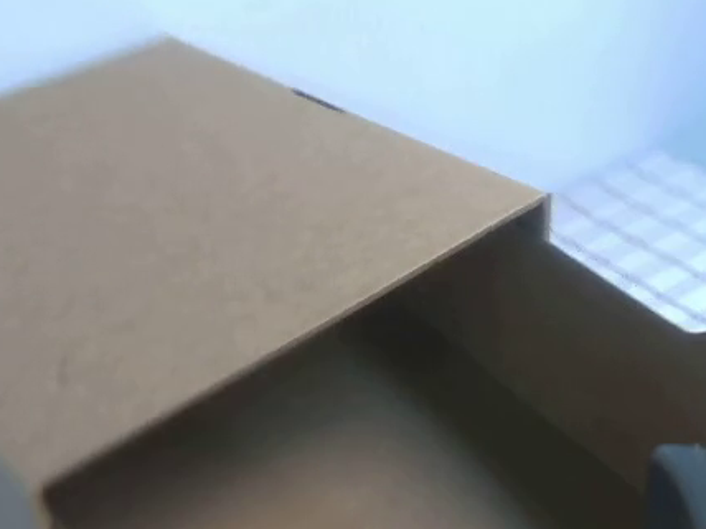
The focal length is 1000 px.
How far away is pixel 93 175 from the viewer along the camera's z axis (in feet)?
1.782

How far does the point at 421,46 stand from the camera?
2.657ft

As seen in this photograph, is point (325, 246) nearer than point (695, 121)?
Yes

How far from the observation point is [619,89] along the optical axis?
96.8cm

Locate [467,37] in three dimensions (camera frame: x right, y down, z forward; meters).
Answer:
(0.094, -0.186, 0.832)

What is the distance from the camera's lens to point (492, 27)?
2.757ft

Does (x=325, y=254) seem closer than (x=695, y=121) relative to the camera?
Yes

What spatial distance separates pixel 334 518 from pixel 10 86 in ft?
1.124

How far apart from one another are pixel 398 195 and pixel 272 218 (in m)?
0.064

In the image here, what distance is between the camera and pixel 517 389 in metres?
0.593

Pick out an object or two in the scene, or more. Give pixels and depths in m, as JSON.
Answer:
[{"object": "pale wall", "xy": [480, 2], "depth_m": 0.820}, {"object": "open drawer", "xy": [362, 511], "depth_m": 0.536}, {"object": "sleeve", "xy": [150, 234], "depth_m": 0.486}]

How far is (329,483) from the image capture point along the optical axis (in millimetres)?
554

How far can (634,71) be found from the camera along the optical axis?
0.965m

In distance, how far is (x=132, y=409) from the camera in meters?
0.378

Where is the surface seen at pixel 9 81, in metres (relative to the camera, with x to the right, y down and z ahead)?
(-0.218, -0.116, 0.639)

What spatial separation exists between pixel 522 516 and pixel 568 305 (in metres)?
0.115

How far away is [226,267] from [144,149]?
5.56 inches
